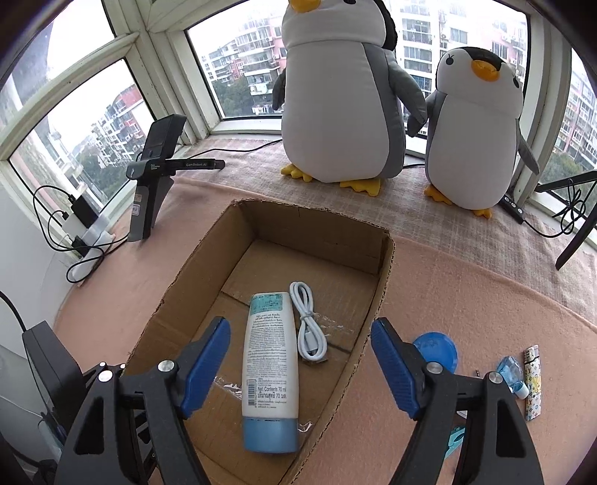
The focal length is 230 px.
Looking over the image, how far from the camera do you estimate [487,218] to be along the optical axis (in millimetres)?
234

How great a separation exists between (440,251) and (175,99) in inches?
24.49

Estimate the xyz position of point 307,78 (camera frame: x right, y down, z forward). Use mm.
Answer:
(9, -207, 204)

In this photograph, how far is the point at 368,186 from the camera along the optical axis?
0.289m

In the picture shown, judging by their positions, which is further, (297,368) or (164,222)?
(164,222)

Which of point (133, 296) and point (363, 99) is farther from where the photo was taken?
point (133, 296)

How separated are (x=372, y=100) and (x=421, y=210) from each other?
0.148m

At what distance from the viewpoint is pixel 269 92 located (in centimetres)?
38.5

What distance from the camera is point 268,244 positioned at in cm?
26.6

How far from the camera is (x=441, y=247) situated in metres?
0.229

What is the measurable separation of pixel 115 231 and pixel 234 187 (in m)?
0.303

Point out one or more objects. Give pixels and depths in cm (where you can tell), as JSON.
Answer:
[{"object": "white cable", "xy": [306, 322]}, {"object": "box", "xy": [380, 283]}, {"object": "tube", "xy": [269, 362], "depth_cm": 16.7}]

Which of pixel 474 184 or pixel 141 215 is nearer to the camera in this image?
pixel 474 184

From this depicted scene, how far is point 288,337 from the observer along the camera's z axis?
184mm

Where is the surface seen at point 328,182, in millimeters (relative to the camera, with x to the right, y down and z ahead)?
(40, -107, 311)

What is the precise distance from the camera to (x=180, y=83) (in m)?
0.367

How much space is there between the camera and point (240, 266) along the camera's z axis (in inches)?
10.09

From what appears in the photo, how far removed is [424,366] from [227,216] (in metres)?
0.217
